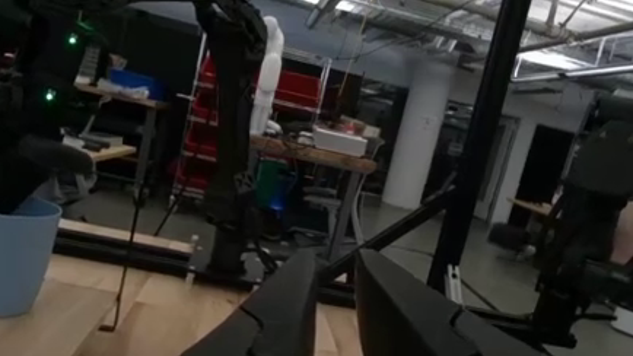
Find the depth of the spot at (305, 174). [m]
Answer: 3.22 meters
Range to the spot at (307, 32), in m?
Answer: 5.16 meters
What's nearer the camera in this picture, the spot at (433, 155) or the spot at (69, 275)?
Answer: The spot at (69, 275)
How far is the spot at (441, 22) from me, looking through this camera, in m?
Answer: 5.06 meters
